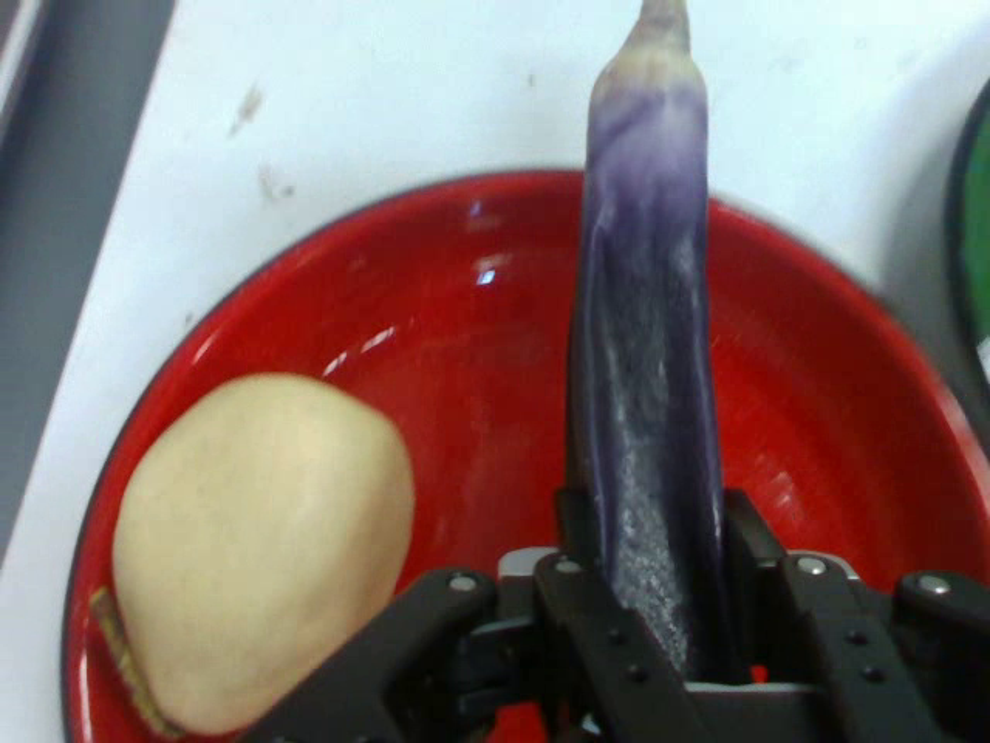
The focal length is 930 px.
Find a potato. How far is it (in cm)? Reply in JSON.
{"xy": [256, 540], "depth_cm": 22.6}
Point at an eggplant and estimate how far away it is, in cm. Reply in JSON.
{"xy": [648, 358], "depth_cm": 17.6}
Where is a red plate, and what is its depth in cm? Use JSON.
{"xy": [867, 404], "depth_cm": 26.3}
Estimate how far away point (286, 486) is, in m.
0.228
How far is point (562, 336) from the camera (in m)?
0.296
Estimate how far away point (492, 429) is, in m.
0.289
